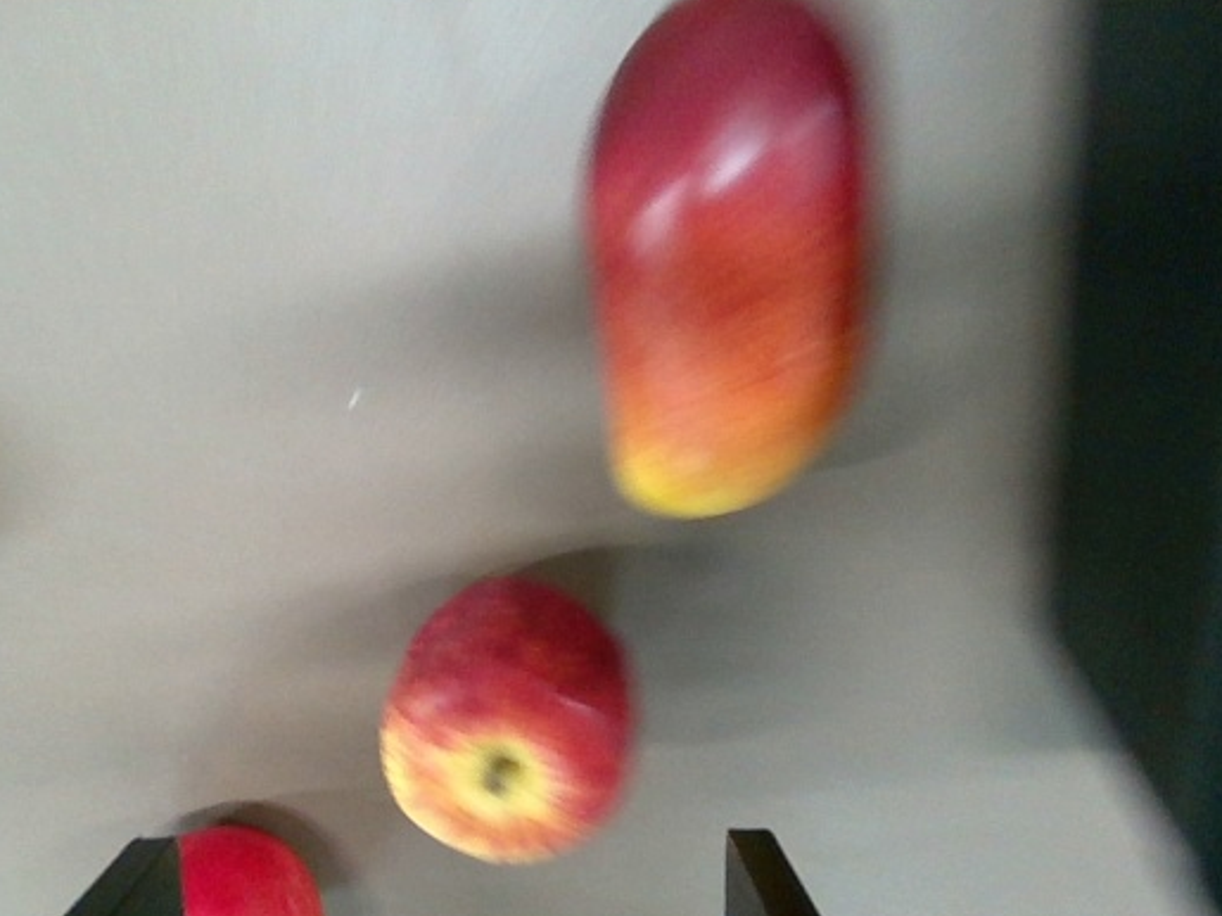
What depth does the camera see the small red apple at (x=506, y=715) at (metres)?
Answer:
0.222 metres.
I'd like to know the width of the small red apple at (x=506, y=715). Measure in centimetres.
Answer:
6.2 centimetres.
